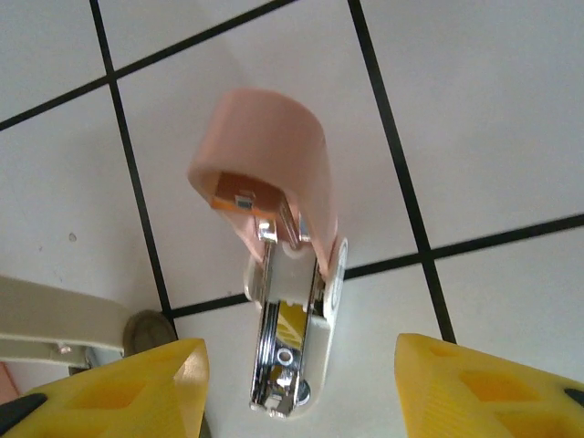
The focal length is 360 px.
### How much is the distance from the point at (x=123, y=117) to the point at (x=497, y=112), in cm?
approx. 13.8 centimeters

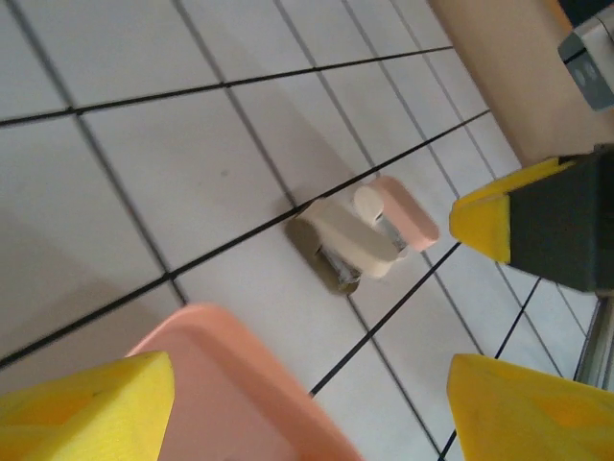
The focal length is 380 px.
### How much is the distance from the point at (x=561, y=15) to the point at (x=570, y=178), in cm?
approx. 46.1 centimeters

